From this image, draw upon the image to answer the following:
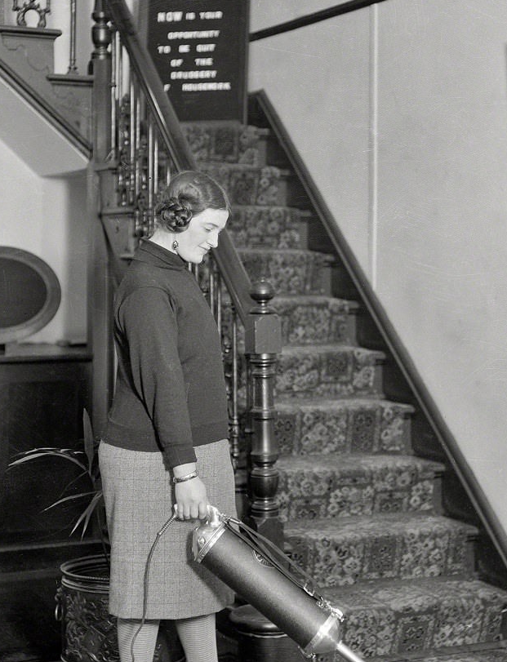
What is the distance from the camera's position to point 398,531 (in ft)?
17.0

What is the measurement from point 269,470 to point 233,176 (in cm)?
271

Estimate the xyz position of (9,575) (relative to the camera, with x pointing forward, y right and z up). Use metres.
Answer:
(6.27, -1.29, -1.29)

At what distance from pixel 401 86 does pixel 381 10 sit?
0.49 meters

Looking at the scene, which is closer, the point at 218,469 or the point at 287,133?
the point at 218,469

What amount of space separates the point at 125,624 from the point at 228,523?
1.58 feet

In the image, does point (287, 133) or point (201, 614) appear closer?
point (201, 614)

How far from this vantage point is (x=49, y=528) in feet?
21.8

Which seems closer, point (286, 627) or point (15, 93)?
point (286, 627)

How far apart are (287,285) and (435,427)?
135cm

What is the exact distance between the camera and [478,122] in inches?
212

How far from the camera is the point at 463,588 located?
16.7 feet

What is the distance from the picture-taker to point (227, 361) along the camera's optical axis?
5079 millimetres

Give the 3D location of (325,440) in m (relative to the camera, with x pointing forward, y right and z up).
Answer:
(5.75, 0.35, -0.53)

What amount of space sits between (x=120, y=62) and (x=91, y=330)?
1393 millimetres

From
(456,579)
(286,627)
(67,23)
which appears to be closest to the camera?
(286,627)

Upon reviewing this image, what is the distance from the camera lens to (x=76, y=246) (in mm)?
7461

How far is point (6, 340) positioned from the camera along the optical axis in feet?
23.0

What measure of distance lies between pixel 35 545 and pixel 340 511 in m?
2.04

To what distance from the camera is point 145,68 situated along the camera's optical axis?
5575mm

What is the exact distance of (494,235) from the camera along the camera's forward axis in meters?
5.27

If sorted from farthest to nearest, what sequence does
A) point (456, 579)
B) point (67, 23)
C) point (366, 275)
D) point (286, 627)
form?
point (67, 23) → point (366, 275) → point (456, 579) → point (286, 627)

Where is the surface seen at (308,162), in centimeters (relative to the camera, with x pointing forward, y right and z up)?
(692, 32, 98)
